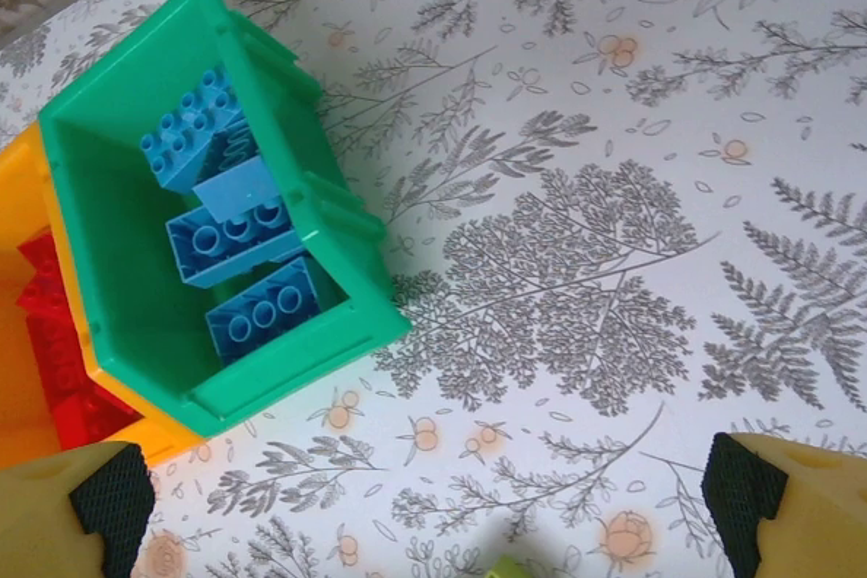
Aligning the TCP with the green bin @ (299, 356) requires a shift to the left.
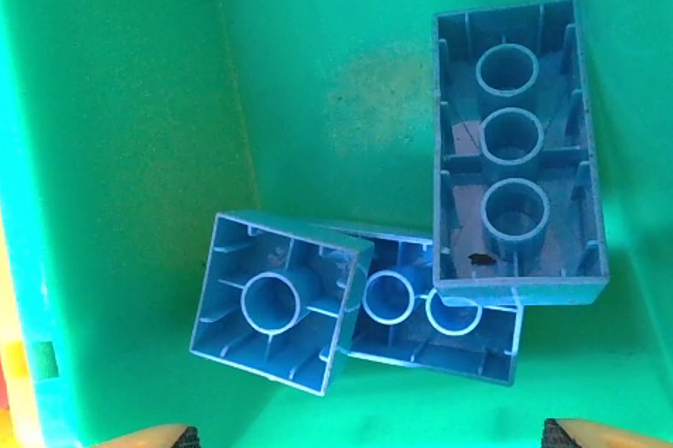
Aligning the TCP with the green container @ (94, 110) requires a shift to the left.
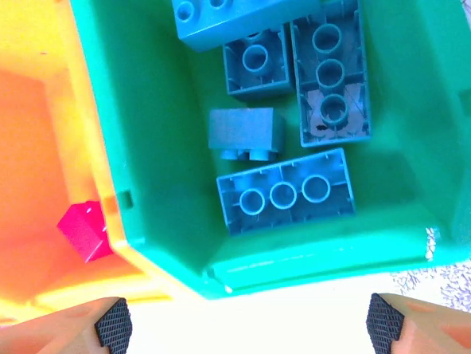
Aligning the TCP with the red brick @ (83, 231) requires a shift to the left.
